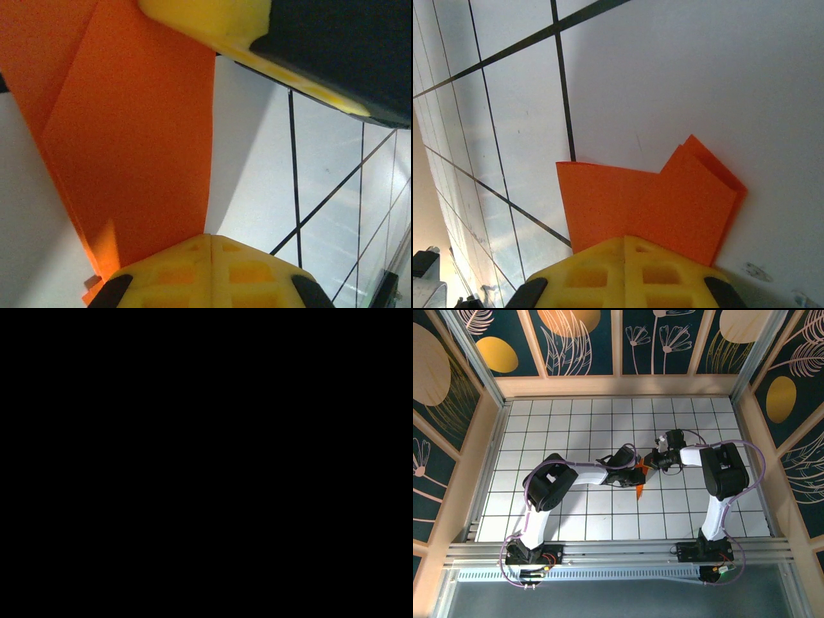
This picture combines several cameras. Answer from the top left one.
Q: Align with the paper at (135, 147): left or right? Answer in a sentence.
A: Relative to the end effector, the paper at (135, 147) falls on the left.
